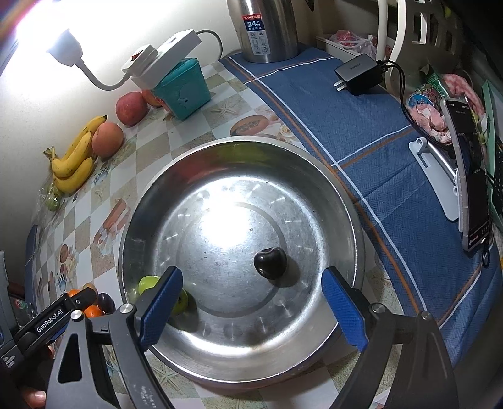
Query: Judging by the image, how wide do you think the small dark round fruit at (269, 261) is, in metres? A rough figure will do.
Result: 0.03 meters
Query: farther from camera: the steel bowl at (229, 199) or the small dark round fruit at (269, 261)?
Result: the steel bowl
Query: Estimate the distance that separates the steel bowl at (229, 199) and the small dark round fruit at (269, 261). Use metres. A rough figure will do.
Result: 0.08 meters
